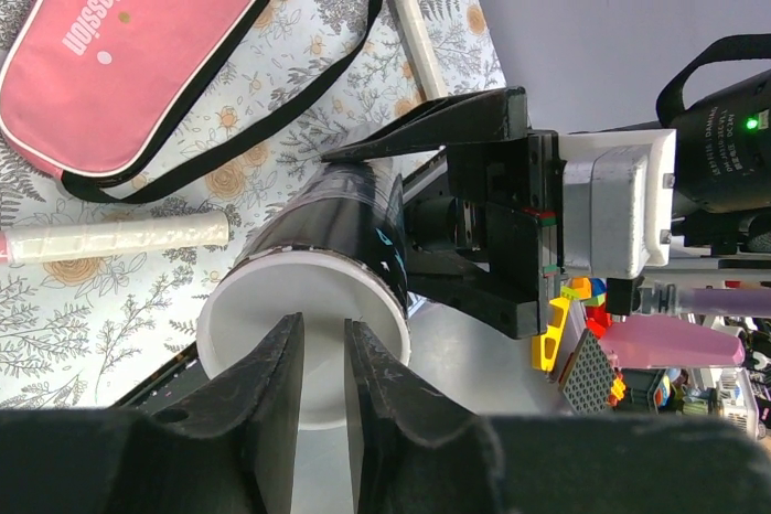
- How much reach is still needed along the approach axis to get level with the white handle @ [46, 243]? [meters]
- 0.138 m
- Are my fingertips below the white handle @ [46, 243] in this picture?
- yes
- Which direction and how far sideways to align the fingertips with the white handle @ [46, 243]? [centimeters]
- left: 19.1 cm
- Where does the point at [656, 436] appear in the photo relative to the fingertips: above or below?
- below
